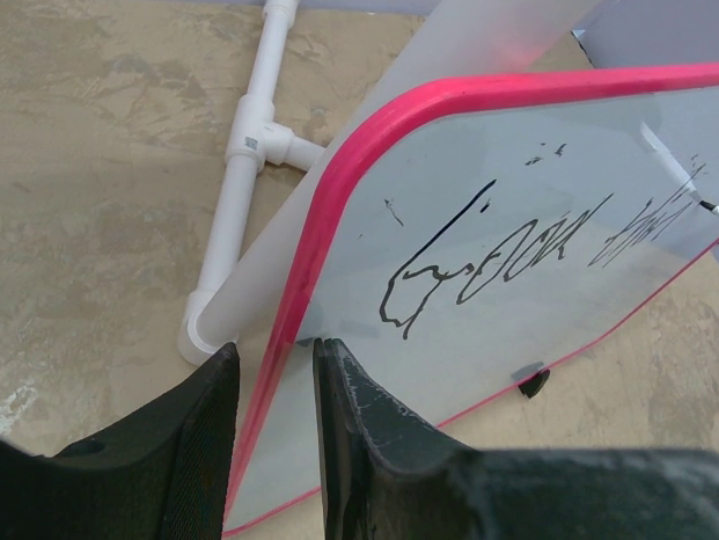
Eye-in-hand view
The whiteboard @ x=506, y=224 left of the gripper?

Nope.

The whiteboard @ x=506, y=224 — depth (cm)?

15.4

